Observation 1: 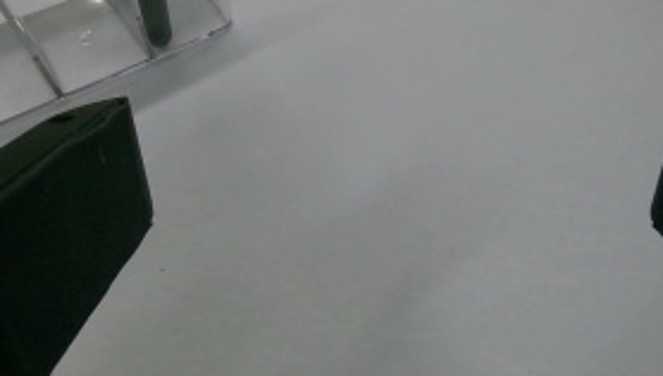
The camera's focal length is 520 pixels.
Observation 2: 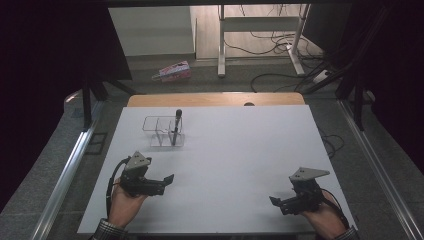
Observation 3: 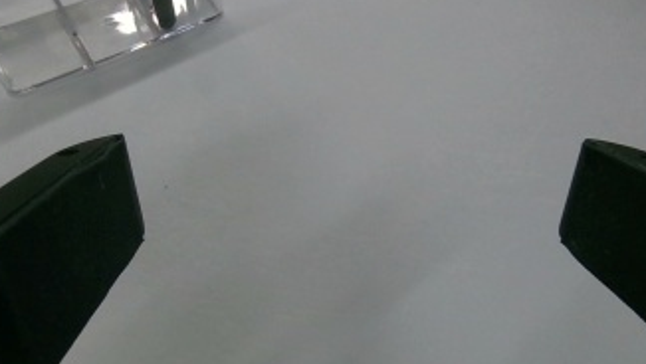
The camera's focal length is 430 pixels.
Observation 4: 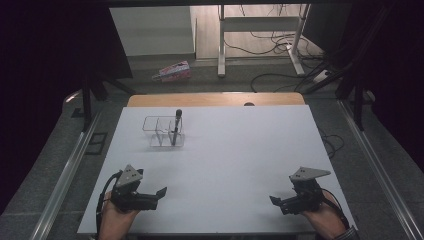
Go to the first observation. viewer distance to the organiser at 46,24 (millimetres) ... 245
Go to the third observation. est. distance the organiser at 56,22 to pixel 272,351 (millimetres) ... 227
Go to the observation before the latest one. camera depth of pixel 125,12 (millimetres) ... 240
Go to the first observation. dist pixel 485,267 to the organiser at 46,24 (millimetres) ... 223
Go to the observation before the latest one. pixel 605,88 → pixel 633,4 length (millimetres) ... 93
